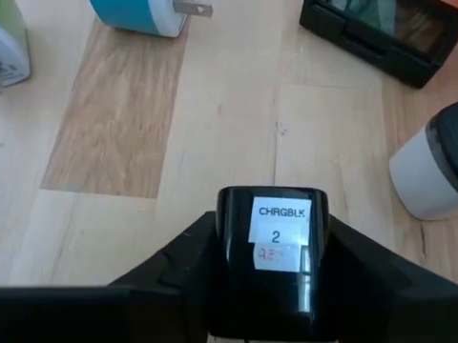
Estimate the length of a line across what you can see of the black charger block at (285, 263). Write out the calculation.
Real size: about 2.8 cm
Opposite edges: (215, 262), (326, 265)
Size in the image = sqrt((326 - 215)^2 + (265 - 262)^2) = 111 px
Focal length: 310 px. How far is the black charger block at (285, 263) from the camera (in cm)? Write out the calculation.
Distance from the camera = focal length * real size / size in the image = 310 * 2.8 / 111 = 7.8 cm
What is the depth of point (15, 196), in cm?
11.8
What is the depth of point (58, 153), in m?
0.12
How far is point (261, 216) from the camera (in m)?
0.08
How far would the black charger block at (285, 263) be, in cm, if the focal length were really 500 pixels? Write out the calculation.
Distance from the camera = focal length * real size / size in the image = 500 * 2.8 / 111 = 12.6 cm
